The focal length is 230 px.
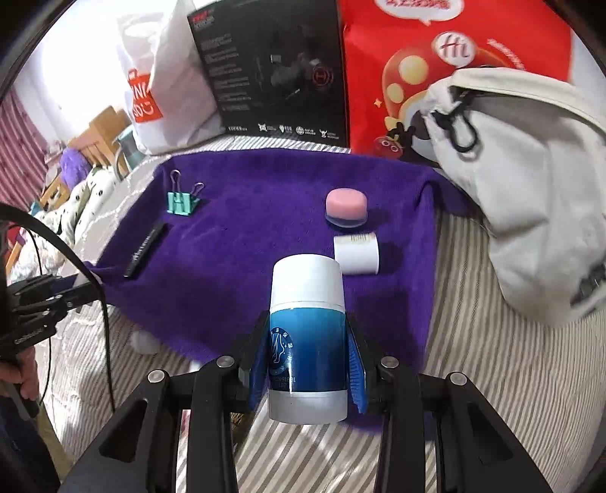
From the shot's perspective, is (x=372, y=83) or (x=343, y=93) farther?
(x=343, y=93)

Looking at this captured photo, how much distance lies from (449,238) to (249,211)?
7.87 inches

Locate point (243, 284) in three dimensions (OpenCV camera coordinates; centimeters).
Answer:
(-5.4, 2.3, 19.0)

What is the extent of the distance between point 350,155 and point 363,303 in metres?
0.139

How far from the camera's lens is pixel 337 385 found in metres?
0.086

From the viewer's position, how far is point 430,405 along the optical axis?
6.1cm

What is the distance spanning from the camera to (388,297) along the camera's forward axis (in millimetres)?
167

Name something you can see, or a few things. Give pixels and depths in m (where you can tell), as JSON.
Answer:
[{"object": "pink-capped jar", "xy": [347, 208], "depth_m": 0.178}, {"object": "teal binder clip", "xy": [183, 202], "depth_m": 0.240}, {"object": "small white roll", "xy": [357, 253], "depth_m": 0.161}, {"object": "blue-and-white bottle", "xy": [308, 338], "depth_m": 0.090}, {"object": "grey drawstring bag", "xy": [530, 190]}, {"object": "purple cloth", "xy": [265, 228], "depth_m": 0.218}]

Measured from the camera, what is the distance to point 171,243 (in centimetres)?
22.8

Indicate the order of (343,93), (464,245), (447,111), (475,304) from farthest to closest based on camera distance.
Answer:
(343,93)
(464,245)
(475,304)
(447,111)

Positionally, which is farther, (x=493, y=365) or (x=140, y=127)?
(x=140, y=127)

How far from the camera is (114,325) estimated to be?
0.622ft

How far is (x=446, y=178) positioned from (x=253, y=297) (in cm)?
19.6

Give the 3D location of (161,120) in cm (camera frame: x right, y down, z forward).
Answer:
(-23.4, -21.9, 26.9)

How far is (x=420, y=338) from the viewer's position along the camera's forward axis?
0.119m

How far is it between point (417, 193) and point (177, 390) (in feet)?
0.689

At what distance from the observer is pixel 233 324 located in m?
0.173

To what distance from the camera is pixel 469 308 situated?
0.506ft
